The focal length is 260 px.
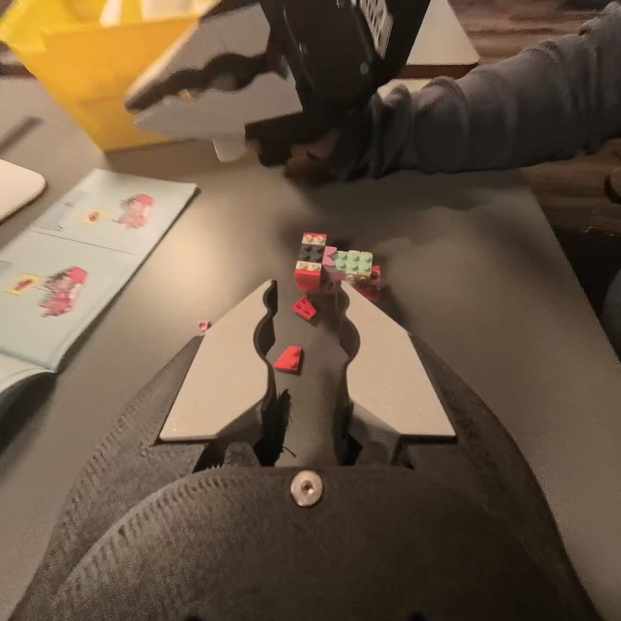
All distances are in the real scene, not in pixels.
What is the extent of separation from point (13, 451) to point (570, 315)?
14.42 inches

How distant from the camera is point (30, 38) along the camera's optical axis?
0.238 metres

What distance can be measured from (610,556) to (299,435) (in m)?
0.157

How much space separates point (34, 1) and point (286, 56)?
0.295 metres

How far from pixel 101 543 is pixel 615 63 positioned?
0.403m

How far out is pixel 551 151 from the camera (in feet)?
0.828

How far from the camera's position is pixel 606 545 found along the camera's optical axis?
0.412 feet

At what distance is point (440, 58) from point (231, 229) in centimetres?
41.7

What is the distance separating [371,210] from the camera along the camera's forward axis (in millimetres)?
244

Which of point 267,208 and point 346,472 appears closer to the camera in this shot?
point 346,472

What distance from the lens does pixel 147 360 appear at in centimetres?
17.6

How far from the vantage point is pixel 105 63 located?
9.17 inches

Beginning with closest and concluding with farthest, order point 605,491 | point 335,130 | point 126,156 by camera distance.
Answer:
point 605,491 → point 335,130 → point 126,156

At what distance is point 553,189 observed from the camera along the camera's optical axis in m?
1.242

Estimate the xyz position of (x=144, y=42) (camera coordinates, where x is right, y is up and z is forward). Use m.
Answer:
(-0.144, 0.233, 0.227)

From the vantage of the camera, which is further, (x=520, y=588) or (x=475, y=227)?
(x=475, y=227)

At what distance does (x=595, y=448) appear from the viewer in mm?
146

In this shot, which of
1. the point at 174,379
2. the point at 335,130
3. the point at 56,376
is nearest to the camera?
the point at 174,379

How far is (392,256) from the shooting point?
0.216m

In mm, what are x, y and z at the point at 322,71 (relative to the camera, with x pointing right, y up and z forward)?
(8, 155, 169)

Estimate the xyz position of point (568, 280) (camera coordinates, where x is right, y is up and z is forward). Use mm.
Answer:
(198, 23, 201)

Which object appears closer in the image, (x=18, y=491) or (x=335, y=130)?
(x=18, y=491)

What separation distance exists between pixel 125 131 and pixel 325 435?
1.210 ft
